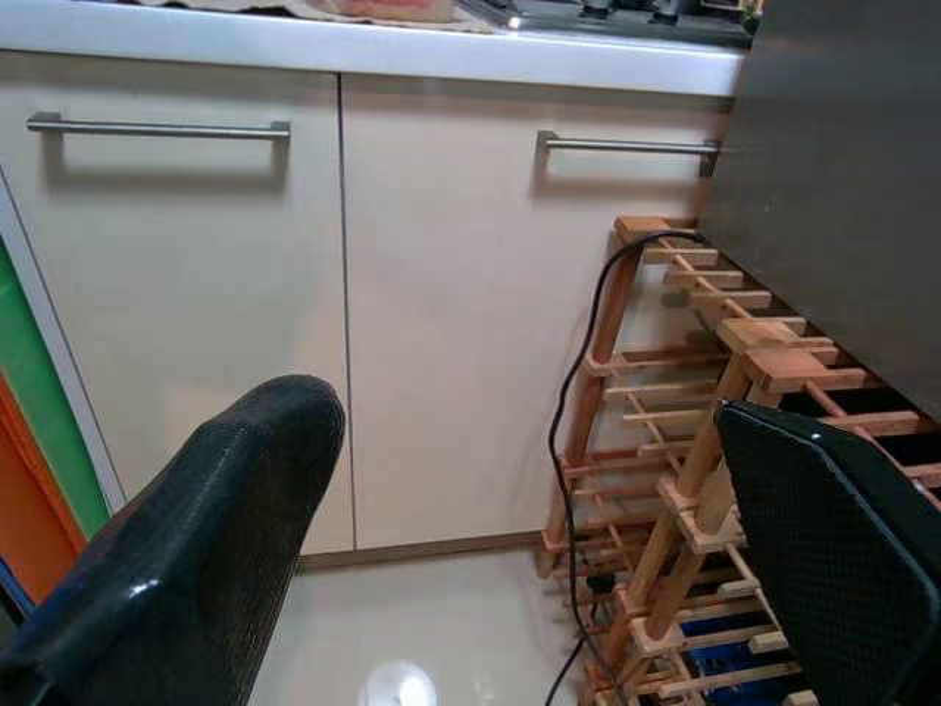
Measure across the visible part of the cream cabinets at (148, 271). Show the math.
Actual size ≈ 28.2 cm
Edges: (43, 275), (342, 265)
Apparent size = √((342 - 43)² + (275 - 265)²) = 299 px
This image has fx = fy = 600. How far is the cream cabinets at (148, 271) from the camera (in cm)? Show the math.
Depth = focal length · actual size / apparent size = 600 · 28.2 / 299 = 56.6 cm
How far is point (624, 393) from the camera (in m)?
0.712
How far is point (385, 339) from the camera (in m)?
0.688
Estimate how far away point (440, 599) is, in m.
0.925
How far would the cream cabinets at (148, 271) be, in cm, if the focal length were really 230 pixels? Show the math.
Depth = focal length · actual size / apparent size = 230 · 28.2 / 299 = 21.7 cm
